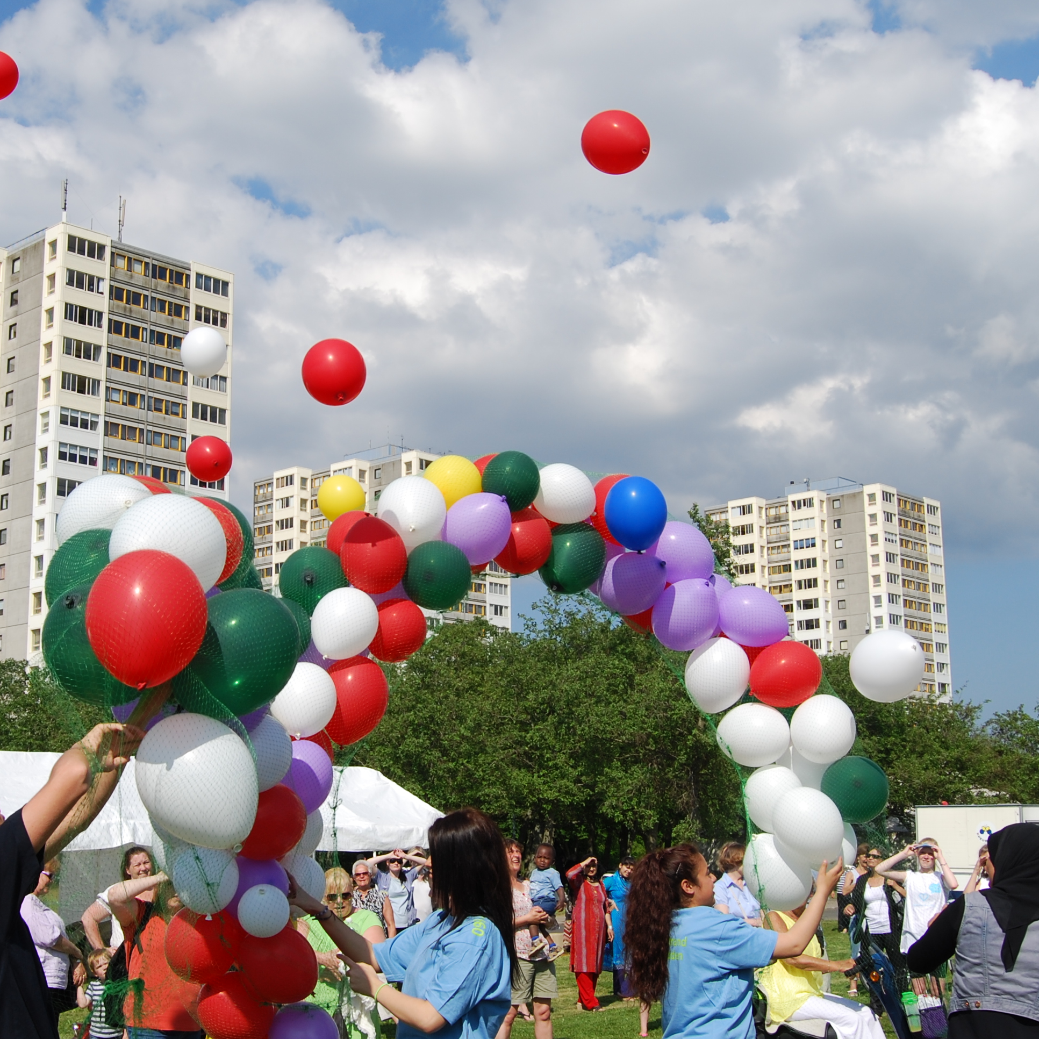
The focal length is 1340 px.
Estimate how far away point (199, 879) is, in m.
5.145
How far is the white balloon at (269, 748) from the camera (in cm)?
543.0
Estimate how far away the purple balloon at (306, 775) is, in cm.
629.7
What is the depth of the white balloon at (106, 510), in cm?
548.8
